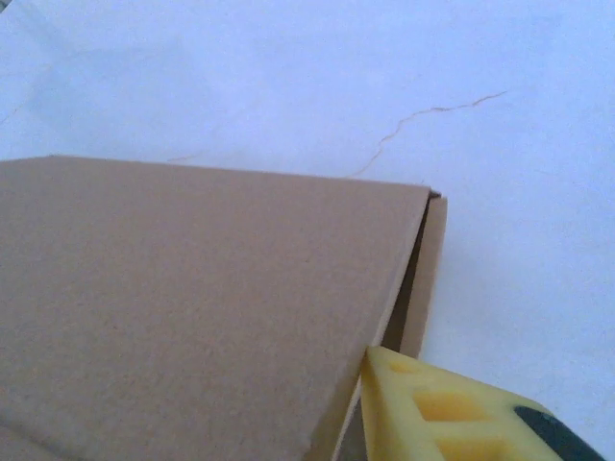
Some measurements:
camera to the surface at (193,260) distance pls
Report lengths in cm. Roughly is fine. approx. 15cm
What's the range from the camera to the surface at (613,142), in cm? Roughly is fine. approx. 21cm
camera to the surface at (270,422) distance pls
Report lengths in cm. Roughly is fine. approx. 9cm
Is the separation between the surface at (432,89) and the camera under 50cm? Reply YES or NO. YES
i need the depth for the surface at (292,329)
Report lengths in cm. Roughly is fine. approx. 11cm
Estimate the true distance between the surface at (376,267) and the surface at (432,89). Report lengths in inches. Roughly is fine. approx. 7in
